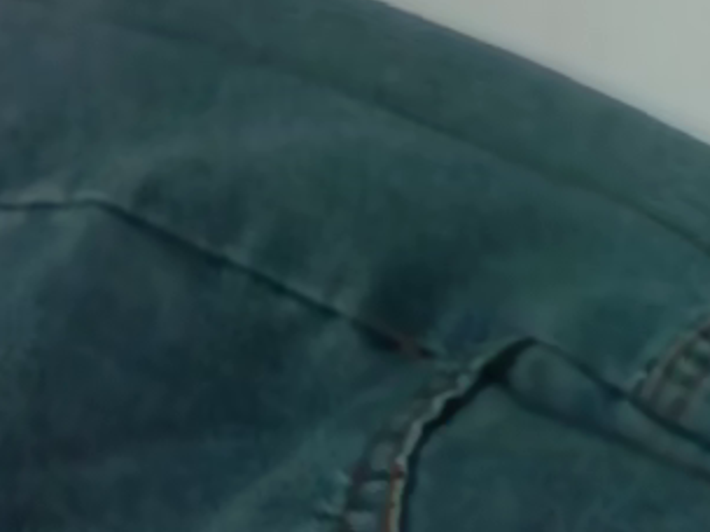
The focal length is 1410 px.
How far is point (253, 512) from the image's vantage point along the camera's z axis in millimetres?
269

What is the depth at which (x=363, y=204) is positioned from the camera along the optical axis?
303 mm

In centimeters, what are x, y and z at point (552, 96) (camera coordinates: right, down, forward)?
(4.3, -3.7, 30.6)

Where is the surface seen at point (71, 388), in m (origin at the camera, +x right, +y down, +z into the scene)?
(-0.058, 0.026, 0.302)

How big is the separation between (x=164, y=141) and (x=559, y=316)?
108 millimetres

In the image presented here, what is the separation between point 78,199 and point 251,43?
5.5 centimetres

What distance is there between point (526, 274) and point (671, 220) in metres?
0.03

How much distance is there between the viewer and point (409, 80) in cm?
32.2

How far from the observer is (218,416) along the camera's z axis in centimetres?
29.3

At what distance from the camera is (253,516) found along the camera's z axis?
26.8cm

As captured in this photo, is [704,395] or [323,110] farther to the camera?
[323,110]

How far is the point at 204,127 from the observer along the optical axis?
1.086 ft

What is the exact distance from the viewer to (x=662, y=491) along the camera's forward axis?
9.57 inches

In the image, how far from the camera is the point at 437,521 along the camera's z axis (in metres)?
0.25

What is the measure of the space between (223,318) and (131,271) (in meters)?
0.02

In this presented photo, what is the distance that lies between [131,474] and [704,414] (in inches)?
4.58

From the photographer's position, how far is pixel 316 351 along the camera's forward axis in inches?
11.56

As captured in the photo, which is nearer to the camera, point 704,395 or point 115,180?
point 704,395

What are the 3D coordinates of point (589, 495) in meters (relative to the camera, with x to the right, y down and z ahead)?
(0.041, 0.041, 0.246)

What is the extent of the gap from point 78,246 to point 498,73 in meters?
0.10
